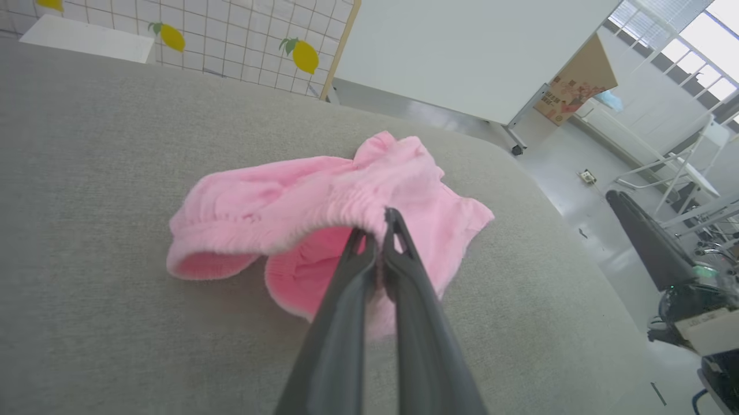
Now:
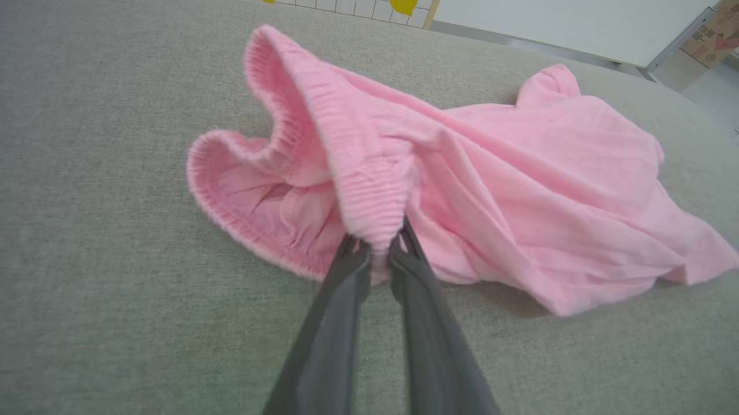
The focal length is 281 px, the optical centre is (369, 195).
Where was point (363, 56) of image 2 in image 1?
[244, 120]
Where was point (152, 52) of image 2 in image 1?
[64, 110]
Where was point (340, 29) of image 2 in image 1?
[229, 97]
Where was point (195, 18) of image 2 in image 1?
[103, 82]
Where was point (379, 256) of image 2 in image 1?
moved
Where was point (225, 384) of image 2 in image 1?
[110, 338]
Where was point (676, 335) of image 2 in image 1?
[443, 306]
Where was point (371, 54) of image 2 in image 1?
[251, 118]
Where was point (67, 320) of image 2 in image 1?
out of view
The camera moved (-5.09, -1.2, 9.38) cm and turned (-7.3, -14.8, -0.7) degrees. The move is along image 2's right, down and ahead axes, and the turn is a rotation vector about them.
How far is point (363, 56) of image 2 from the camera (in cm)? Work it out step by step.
In image 1: (244, 120)
Lens distortion: small
Without the rotation = (244, 120) rotated by (7.3, 14.8, 0.7) degrees = (321, 86)
Parallax in x = 321 − 363 = -42 px
Pixels from centre = 321 − 369 = -48 px
Depth = (focal length × move right − pixels from centre × move ahead) / parallax = (281 × (-5.09) − (-48) × 9.38) / (-42) = (-1430.29 − (-450.24)) / (-42) = -980.05 / (-42) = 23.3 cm
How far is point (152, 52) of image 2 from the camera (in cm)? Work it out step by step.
In image 1: (64, 110)
Lens distortion: too large to triangulate
Depth by eye ≈ 18.0 cm
